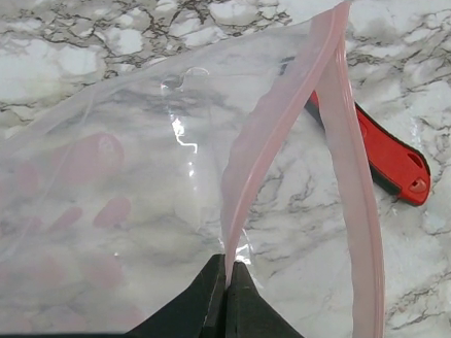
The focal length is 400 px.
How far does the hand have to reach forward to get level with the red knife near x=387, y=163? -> Looks like 15.8 centimetres.
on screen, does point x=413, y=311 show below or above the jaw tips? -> Point x=413, y=311 appears below the jaw tips in the photo.
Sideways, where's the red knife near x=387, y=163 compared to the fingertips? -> Something like 12.1 centimetres right.
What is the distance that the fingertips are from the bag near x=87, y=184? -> Roughly 22.3 centimetres.
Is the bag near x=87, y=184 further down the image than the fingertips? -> No.
